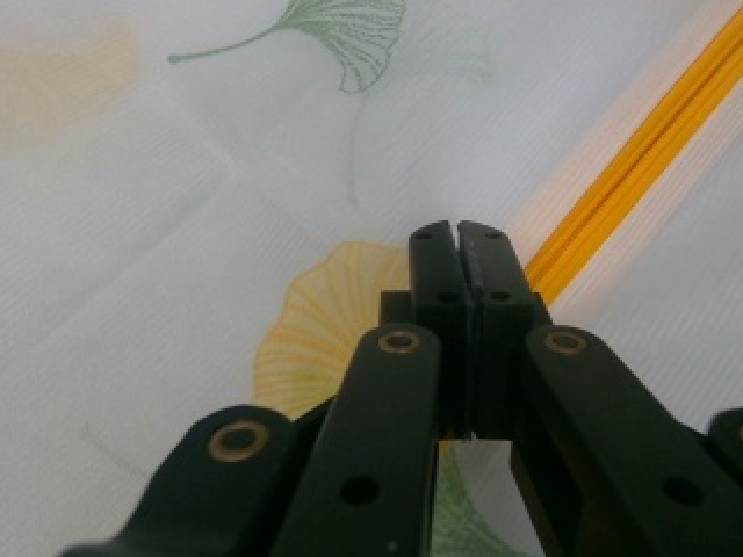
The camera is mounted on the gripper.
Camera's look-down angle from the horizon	74 deg
